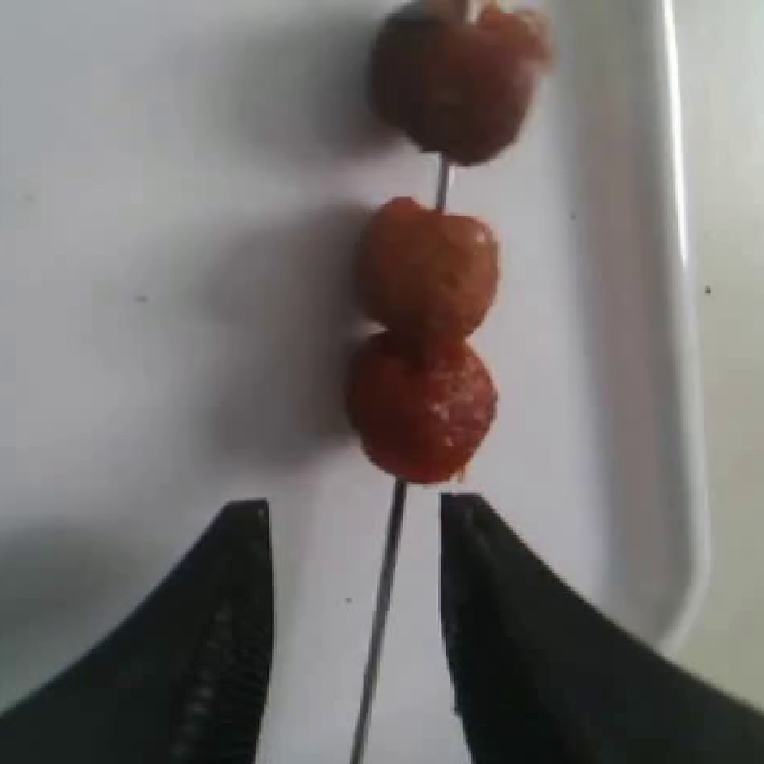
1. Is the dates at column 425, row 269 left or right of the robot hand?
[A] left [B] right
B
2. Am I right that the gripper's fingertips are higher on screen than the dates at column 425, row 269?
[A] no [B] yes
A
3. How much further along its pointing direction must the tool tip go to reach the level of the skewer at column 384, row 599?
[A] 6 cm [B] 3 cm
B
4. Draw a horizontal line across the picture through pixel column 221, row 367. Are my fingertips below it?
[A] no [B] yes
B
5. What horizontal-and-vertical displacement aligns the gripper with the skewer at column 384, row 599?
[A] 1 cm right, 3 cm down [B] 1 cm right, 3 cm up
A
